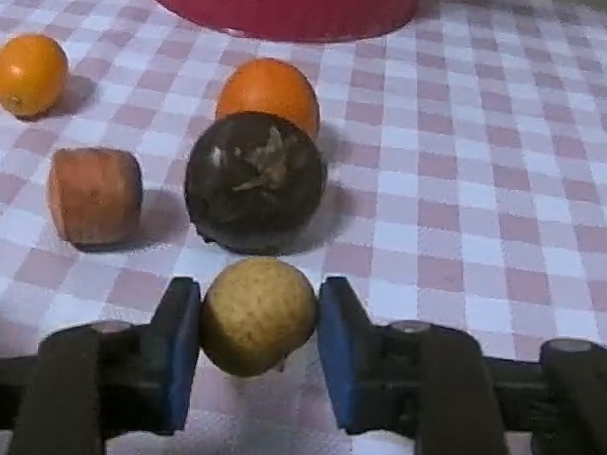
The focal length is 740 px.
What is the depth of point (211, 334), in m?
0.135
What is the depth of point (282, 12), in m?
0.347
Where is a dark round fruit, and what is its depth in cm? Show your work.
Location: (256, 180)
Endpoints: (225, 249), (281, 117)
Apparent size = sqrt((281 - 225)^2 + (249 - 117)^2) = 143 px
True size ≈ 4.4 cm
Distance = focal length * true size / apparent size = 740 * 4.4 / 143 = 22.8 cm
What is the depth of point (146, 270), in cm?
21.7
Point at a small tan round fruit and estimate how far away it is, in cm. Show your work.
Location: (256, 313)
Endpoints: (259, 257), (259, 375)
Apparent size = 375 - 257 = 118 px
True size ≈ 2.3 cm
Distance = focal length * true size / apparent size = 740 * 2.3 / 118 = 14.4 cm
